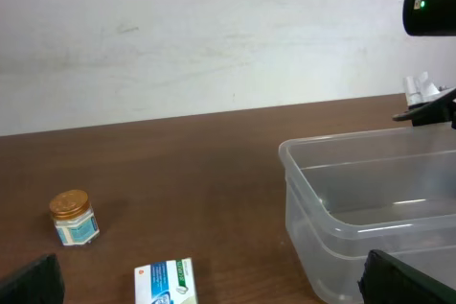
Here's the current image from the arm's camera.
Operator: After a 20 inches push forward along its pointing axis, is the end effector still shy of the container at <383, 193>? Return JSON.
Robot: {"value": false}
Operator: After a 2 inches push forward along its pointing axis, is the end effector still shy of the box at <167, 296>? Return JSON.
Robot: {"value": true}
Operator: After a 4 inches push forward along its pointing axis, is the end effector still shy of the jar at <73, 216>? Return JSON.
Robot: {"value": true}
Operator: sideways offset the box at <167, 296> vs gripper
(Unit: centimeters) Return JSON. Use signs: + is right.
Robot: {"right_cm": -3.9}
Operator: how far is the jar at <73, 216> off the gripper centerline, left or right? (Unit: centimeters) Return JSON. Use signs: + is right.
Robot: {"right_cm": -14.6}
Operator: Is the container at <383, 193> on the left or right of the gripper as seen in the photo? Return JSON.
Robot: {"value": "right"}
